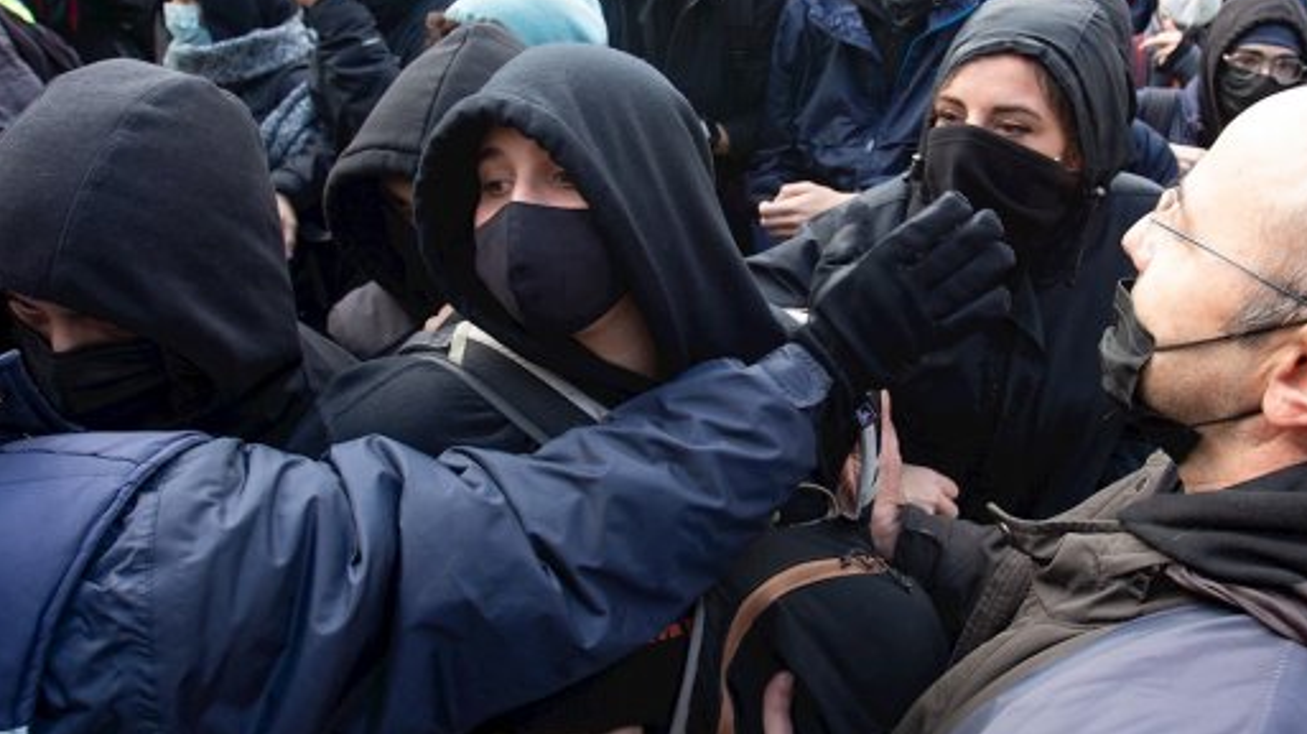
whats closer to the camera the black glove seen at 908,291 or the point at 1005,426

That would be the black glove seen at 908,291.

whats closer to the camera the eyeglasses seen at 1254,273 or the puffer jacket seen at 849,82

That would be the eyeglasses.

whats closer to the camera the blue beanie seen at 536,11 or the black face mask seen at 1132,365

That would be the black face mask.

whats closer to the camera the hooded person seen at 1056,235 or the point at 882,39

That would be the hooded person seen at 1056,235.

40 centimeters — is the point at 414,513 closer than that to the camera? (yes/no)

No

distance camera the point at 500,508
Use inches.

Looks like 34.4 inches.

